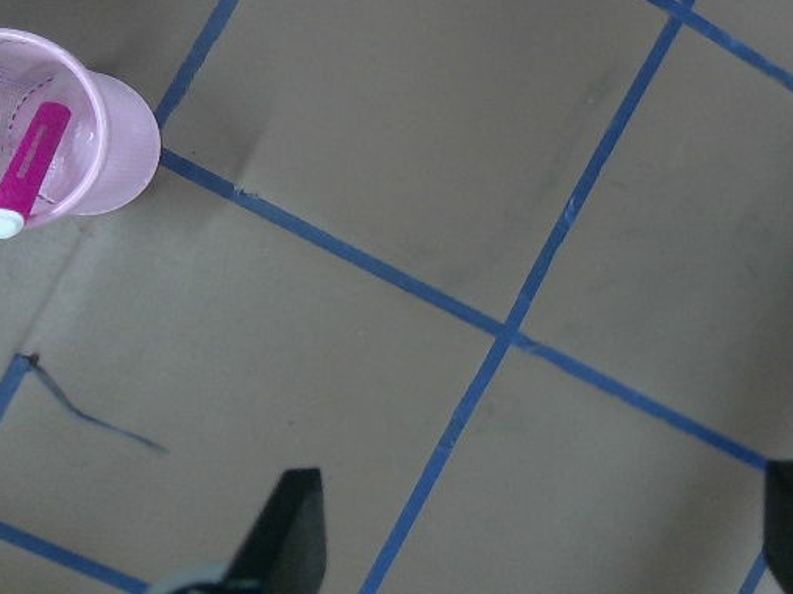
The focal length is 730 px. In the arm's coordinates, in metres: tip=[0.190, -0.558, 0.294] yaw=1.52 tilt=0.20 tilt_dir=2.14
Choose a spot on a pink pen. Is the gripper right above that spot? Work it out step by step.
Pink pen: at (8, 211)
Where the gripper would land: (427, 316)
Error right in the picture ≈ -0.190 m
Error up in the picture ≈ 0.066 m
Picture right, in the arm's axes = (cos(yaw), sin(yaw)) = (cos(1.52), sin(1.52)) = (0.051, 0.999)
Picture up, in the arm's axes = (-sin(yaw), cos(yaw)) = (-0.999, 0.051)
Move = error right · picture right + error up · picture up = -0.190 · (0.051, 0.999) + 0.066 · (-0.999, 0.051) = (-0.076, -0.186) m
New position = tip + move = (0.190, -0.558) + (-0.076, -0.186) = (0.114, -0.744) m
Distance to move = √((-0.076)² + (-0.186)²) = 0.201 m
Lined up (within 0.02 m)? 0.201 ≥ 0.02, so no
